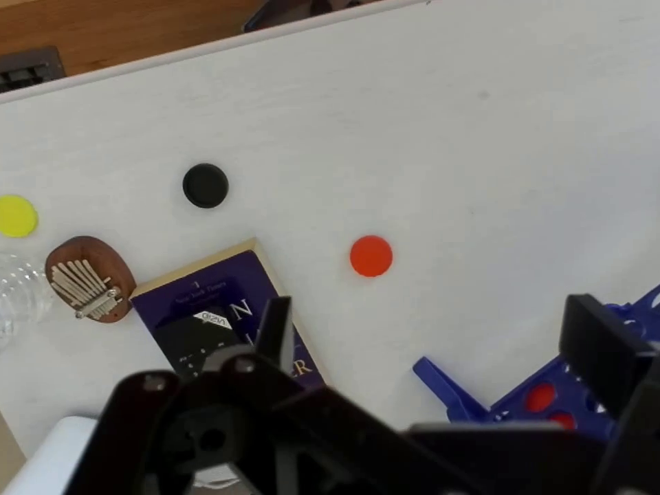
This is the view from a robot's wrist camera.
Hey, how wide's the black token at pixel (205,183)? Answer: Best guess: 3.1 centimeters.
